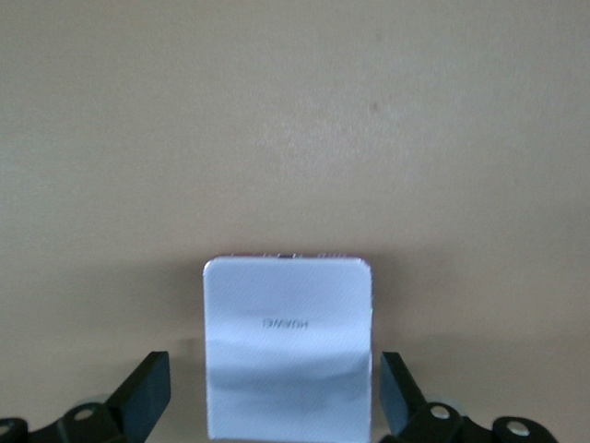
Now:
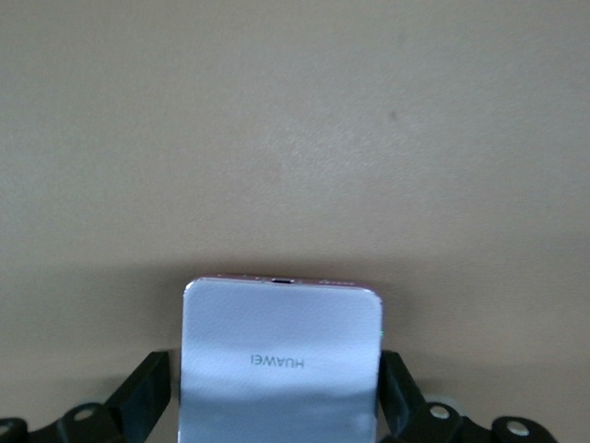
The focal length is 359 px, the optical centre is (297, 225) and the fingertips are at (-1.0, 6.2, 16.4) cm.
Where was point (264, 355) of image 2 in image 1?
[274, 318]
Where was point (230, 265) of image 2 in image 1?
[241, 246]
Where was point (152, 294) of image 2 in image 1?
[174, 276]
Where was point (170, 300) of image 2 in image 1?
[190, 281]
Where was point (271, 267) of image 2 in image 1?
[276, 246]
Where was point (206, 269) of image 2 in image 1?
[220, 250]
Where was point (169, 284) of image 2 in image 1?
[189, 266]
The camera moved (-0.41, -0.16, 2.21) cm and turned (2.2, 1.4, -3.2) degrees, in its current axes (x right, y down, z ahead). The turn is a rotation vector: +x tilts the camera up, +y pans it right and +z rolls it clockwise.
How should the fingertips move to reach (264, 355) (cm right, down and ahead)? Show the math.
Match in image 1: (274, 318)
Lens distortion: small
Corrected for the turn = (274, 318) rotated by (-2.2, -1.4, 3.2) degrees = (259, 331)
Disparity in y = 331 - 355 = -24 px
Pixels from centre = 331 - 225 = 106 px
Depth = (focal length · move down - pixels from centre · move ahead) / disparity = (359 · (-0.16) - 106 · 2.21) / (-24) = (-57.44 - 234.26) / (-24) = -291.7 / (-24) = 12.2 cm
Right of the camera = (x - centre x) · depth / focal length = (264 - 297) · 12.2 / 359 = -1.1 cm
Down from the camera = (y - centre y) · depth / focal length = (355 - 225) · 12.2 / 359 = 4.4 cm
From the fingertips = (right, down, depth) - fingertips = (-1.1, 4.4, 12.2) - (-1.0, 6.2, 16.4) = (-0.1, -1.8, -4.2) cm
Between the fingers? no
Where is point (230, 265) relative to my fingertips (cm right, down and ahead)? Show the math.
Match in image 1: (241, 246)
Lens distortion: small
Corrected for the turn = (241, 246) rotated by (-2.2, -1.4, 3.2) degrees = (230, 257)
Disparity in y = 257 - 265 = -8 px, too small to triangulate
Estimated depth ≈ 14.4 cm
Right of the camera = (x - centre x) · depth / focal length = (230 - 297) · 14.4 / 359 = -2.7 cm
Down from the camera = (y - centre y) · depth / focal length = (265 - 225) · 14.4 / 359 = 1.6 cm
From the fingertips = (right, down, depth) - fingertips = (-2.7, 1.6, 14.4) - (-1.0, 6.2, 16.4) = (-1.7, -4.6, -2.0) cm
Between the fingers? no
